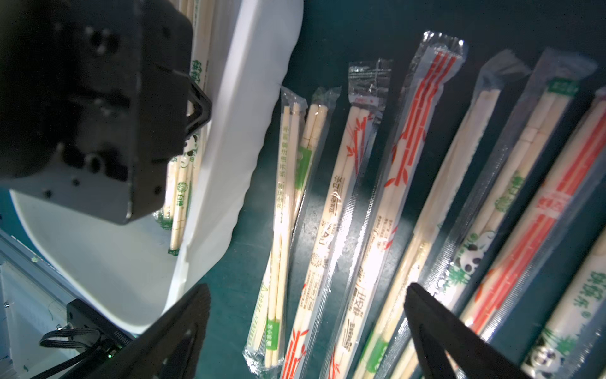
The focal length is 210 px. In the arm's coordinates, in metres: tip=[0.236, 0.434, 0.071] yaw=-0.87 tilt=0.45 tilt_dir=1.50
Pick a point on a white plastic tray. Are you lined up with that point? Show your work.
White plastic tray: pixel (114, 262)
Where the gripper would land: (330, 247)
Error right in the image: about -0.158 m
Error up in the image: about -0.018 m
Image right, in the arm's axes = (cos(yaw), sin(yaw)) = (cos(-0.87), sin(-0.87)) = (0.645, -0.764)
Image up, in the arm's axes = (-sin(yaw), cos(yaw)) = (0.764, 0.645)
Move = error right * image right + error up * image up = -0.158 * (0.645, -0.764) + (-0.018) * (0.764, 0.645) = (-0.116, 0.109) m
Target = tip + move = (0.236, 0.434) + (-0.116, 0.109) = (0.120, 0.543) m
Length of the move = sqrt((-0.116)^2 + 0.109^2) = 0.159 m
Lined up (within 0.02 m)? 0.159 >= 0.02, so no
